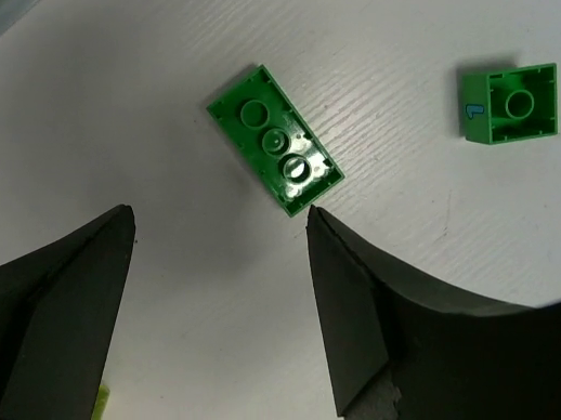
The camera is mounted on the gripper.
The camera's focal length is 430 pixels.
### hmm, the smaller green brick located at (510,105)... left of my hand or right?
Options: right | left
right

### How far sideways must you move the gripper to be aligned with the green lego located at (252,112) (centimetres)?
Right by 1.3 centimetres.

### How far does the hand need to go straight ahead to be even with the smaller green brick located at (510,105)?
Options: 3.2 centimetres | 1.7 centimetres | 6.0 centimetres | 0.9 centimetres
6.0 centimetres

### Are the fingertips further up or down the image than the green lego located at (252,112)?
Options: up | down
down

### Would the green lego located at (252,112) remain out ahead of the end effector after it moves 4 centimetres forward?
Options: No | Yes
Yes

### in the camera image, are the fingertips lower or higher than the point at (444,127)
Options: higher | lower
lower

